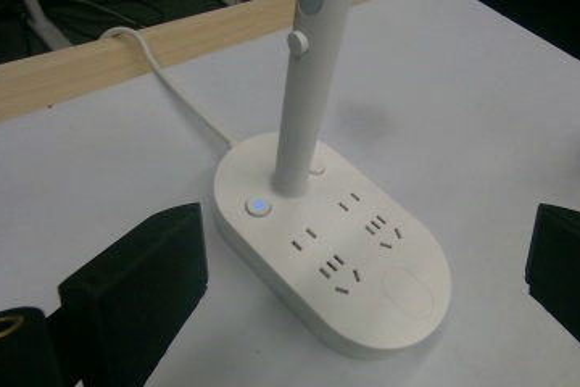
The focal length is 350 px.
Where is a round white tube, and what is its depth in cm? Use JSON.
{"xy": [314, 36], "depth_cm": 14.3}
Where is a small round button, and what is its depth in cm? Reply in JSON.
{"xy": [258, 205], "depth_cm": 22.1}
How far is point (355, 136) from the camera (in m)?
0.323
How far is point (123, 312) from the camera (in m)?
0.060
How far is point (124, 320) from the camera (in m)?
0.061
